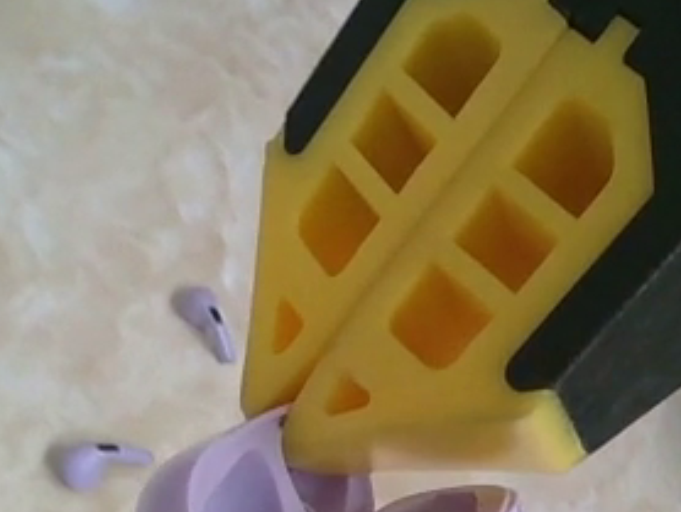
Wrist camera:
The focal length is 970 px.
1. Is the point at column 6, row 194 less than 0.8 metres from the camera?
yep
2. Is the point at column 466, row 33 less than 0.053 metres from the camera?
nope
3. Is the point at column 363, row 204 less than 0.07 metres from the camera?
nope
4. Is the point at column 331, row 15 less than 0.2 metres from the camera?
nope
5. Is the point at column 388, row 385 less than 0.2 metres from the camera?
yep
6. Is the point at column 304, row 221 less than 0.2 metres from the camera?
yep
